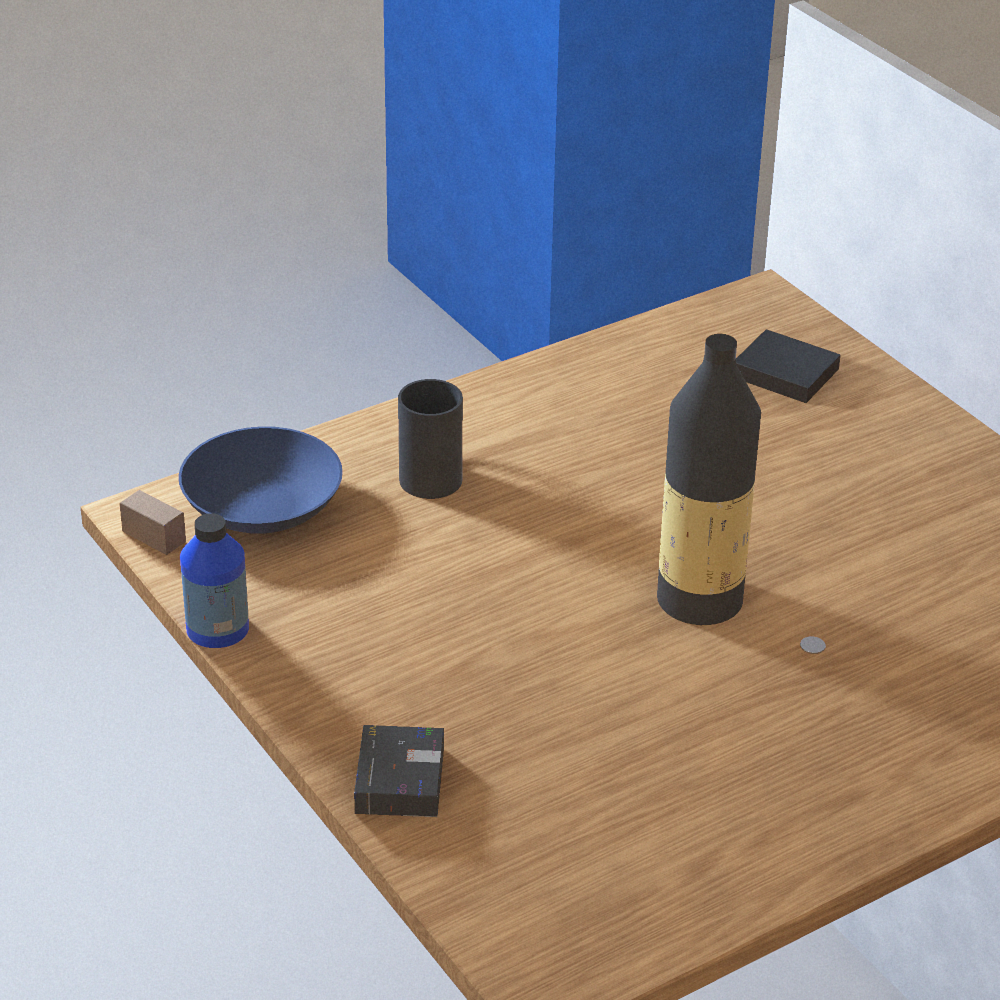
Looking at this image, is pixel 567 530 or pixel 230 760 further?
pixel 230 760

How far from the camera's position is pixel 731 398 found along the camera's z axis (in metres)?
2.252

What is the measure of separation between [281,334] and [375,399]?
11.19 inches

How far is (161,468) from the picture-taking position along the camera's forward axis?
13.674 ft

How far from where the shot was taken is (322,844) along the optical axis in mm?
3440

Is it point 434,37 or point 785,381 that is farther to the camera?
point 434,37

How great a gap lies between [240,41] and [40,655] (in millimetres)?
2179

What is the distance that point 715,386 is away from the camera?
224.8cm

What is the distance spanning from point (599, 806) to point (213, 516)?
1.548ft

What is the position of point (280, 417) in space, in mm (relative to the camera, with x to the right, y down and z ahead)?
(-396, -149, 4297)

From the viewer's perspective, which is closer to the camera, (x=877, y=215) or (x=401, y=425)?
(x=401, y=425)

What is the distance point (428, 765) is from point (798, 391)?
0.756 m

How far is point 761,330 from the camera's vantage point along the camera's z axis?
2.833 meters

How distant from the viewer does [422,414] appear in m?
2.494

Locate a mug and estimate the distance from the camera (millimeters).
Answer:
(430, 438), 2510 millimeters

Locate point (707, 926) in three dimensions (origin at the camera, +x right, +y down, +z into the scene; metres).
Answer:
(0.180, 0.371, 2.069)

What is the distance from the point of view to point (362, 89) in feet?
17.458

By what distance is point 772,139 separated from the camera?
16.932 ft
